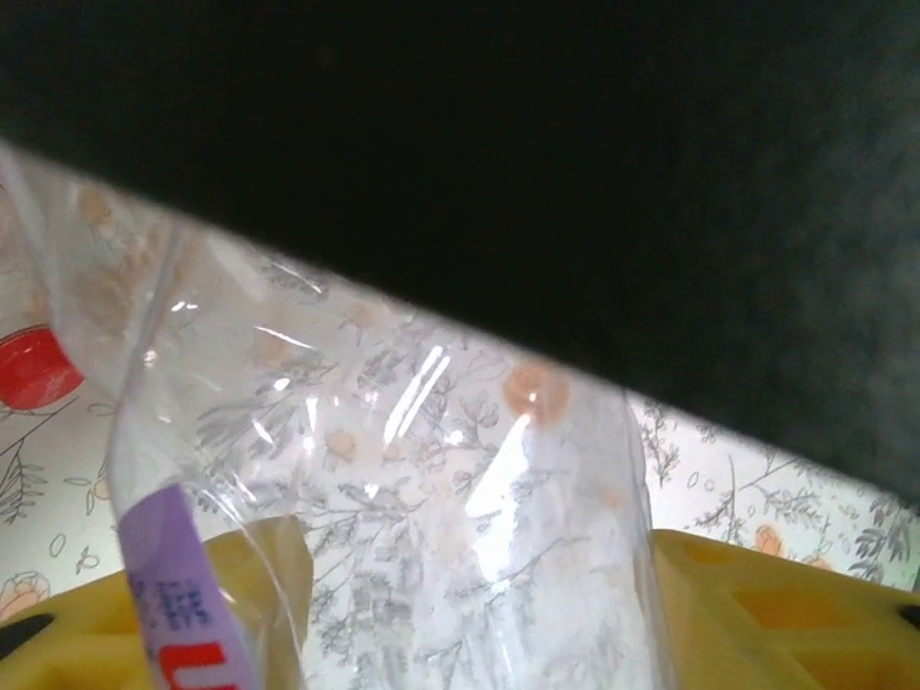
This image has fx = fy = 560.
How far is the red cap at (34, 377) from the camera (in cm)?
20.3
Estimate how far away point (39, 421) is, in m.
0.231
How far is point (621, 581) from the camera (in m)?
0.286
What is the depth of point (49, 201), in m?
0.263
